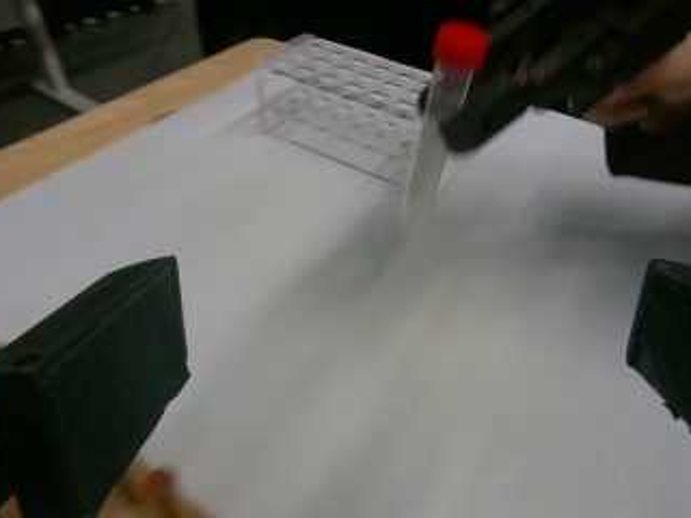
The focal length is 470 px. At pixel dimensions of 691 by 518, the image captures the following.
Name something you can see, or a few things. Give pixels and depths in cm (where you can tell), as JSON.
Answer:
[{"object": "clear plastic rack", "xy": [355, 102]}, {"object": "tube", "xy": [430, 147], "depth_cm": 23.0}]

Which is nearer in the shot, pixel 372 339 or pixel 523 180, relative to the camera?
pixel 372 339

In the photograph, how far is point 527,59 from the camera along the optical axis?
0.24 metres

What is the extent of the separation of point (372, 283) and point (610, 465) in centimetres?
17.6

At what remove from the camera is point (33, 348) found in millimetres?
60

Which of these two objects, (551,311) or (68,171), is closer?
(551,311)

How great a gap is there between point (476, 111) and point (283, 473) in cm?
19.7

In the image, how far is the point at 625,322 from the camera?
1.041 ft

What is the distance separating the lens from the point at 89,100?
5.269 feet

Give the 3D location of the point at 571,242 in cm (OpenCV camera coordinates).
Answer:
(18.3, -1.3, 37.3)

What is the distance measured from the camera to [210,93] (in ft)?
1.78

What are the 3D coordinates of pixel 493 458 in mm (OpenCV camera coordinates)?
(78, 106, 244)

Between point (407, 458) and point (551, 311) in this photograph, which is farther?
point (551, 311)

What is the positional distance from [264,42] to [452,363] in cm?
56.3

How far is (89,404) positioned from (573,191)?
0.45 meters

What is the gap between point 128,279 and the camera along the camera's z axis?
0.08m

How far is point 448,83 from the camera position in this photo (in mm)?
204

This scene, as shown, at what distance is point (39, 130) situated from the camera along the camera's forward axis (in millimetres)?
1511
